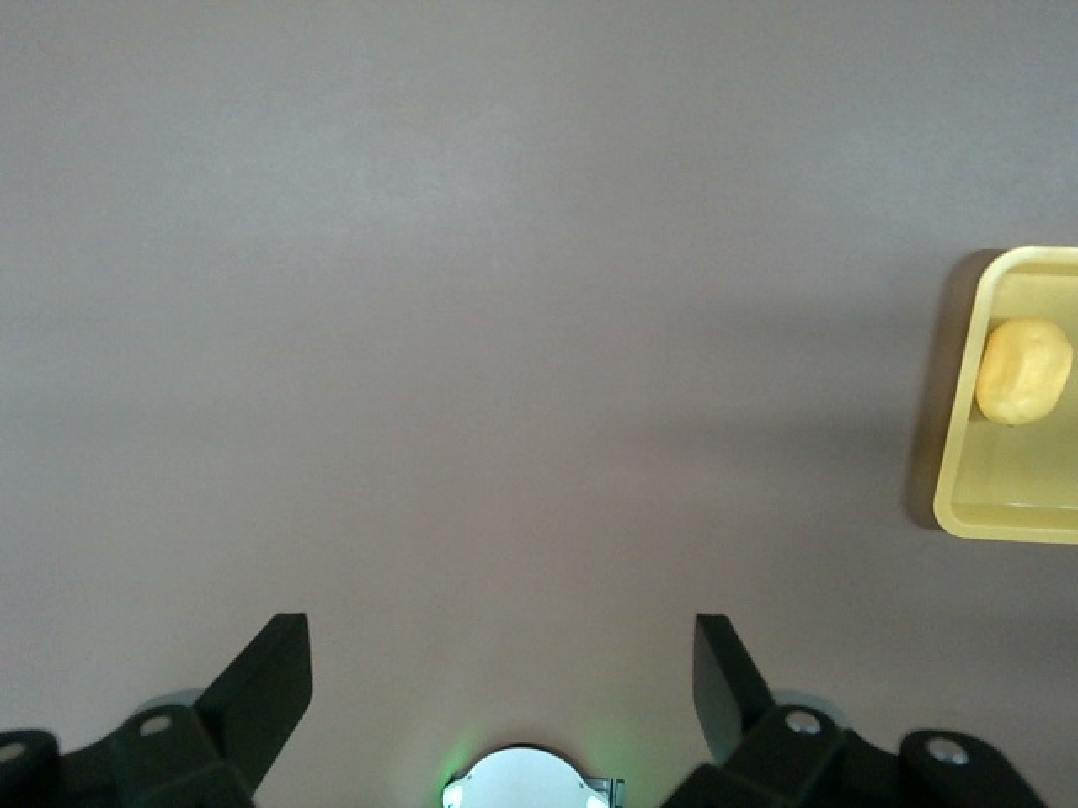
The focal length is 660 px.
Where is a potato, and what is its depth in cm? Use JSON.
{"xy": [1021, 369], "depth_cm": 54.1}
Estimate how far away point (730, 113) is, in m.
0.541
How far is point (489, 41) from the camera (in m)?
0.541
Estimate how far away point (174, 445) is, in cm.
65.9
